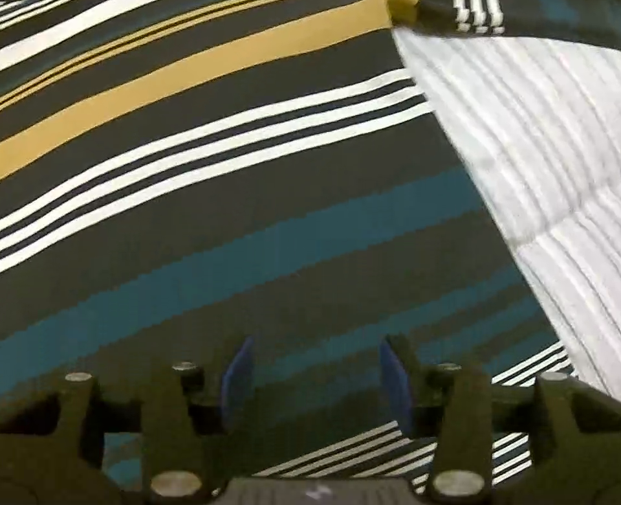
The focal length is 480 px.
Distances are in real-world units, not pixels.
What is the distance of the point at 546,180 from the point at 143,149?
10.09 inches

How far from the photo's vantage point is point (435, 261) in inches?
10.63

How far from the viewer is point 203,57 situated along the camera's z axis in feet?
0.952

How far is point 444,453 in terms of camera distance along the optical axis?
7.0 centimetres

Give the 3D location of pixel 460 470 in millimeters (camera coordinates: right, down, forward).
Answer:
(22, 33, 66)

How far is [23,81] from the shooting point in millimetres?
280

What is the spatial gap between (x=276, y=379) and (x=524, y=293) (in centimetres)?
15.3

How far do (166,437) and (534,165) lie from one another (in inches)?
11.57

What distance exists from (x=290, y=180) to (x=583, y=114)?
0.222 metres

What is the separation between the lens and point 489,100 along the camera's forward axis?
1.002 feet

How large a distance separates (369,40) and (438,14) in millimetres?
64

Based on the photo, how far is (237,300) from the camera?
25.6cm

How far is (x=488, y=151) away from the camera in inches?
11.66

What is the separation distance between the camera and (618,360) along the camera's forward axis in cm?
26.7

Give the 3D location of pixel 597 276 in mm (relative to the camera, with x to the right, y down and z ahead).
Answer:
(188, 15, 281)

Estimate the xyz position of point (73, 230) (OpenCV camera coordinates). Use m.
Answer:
(-0.137, -0.013, 0.258)

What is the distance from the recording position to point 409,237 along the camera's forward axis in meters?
0.272

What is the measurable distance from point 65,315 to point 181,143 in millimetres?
119
